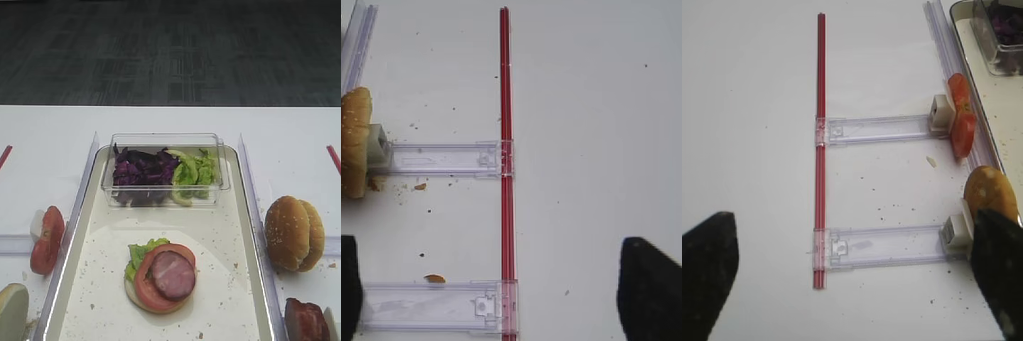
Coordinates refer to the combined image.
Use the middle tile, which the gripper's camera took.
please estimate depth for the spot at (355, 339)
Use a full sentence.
Seen from the camera, the spot at (355, 339) lies at a depth of 321 mm.
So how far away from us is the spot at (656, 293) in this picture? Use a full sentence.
The spot at (656, 293) has a depth from the camera of 98 mm.
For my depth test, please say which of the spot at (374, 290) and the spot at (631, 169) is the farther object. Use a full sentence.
Of the spot at (374, 290) and the spot at (631, 169), the one with the larger depth is the spot at (631, 169).
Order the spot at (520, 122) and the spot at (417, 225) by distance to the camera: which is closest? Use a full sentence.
Of the spot at (520, 122) and the spot at (417, 225), the camera is closer to the spot at (417, 225).
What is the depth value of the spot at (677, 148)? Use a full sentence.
The distance from the camera to the spot at (677, 148) is 424 mm.
